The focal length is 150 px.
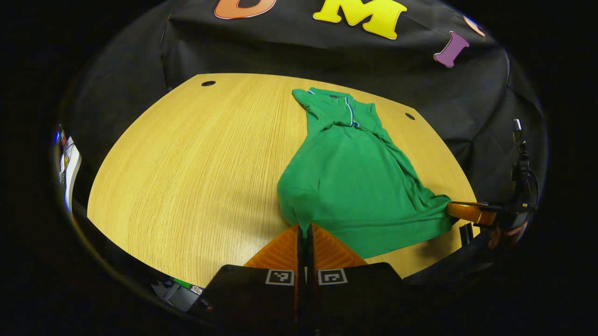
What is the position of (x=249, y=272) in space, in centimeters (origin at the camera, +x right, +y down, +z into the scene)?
(-2.7, 6.4, 6.2)

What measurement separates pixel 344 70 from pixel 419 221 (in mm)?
624

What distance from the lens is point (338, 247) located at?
0.097 metres

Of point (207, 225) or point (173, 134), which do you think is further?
point (173, 134)

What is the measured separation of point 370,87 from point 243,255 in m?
0.743

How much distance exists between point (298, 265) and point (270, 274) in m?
0.023

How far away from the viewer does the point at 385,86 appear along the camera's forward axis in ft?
1.565

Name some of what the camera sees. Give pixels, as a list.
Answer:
- green polo shirt (359, 182)

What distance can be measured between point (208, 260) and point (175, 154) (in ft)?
0.690

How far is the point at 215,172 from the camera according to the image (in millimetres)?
201

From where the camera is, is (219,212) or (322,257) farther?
(219,212)

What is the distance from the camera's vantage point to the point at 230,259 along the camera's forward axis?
0.447 ft

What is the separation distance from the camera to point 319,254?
90 millimetres

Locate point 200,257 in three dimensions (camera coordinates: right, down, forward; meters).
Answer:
(-0.124, 0.124, 0.127)

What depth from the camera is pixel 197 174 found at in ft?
0.638

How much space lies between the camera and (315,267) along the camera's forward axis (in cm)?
7.5

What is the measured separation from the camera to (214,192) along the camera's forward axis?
0.184m

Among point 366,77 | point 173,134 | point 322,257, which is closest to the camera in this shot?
point 322,257
